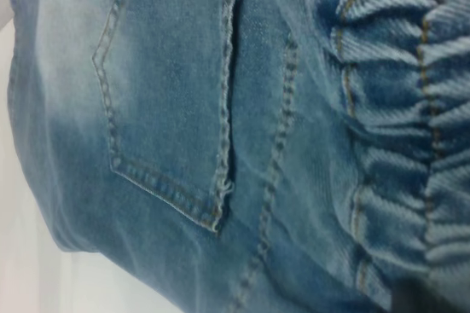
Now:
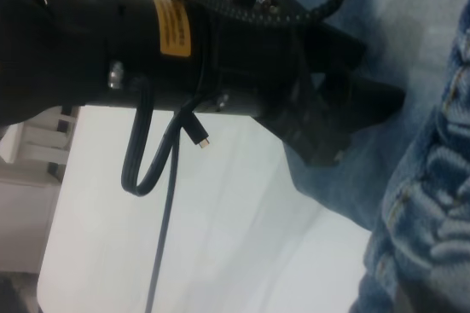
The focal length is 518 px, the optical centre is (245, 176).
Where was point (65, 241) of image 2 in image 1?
out of view
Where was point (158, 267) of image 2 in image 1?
out of view
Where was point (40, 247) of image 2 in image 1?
out of view
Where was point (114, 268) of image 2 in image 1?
out of view
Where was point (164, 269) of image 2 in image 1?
out of view
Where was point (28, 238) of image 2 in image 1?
out of view
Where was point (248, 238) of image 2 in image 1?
out of view
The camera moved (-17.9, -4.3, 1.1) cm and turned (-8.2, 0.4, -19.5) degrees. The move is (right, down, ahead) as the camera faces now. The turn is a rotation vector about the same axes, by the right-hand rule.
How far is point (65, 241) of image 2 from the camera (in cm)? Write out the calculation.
Match in image 1: out of view, so can't triangulate
Estimated depth ≈ 78.7 cm
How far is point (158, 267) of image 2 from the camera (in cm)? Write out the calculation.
Match in image 1: out of view, so can't triangulate
Estimated depth ≈ 56.2 cm
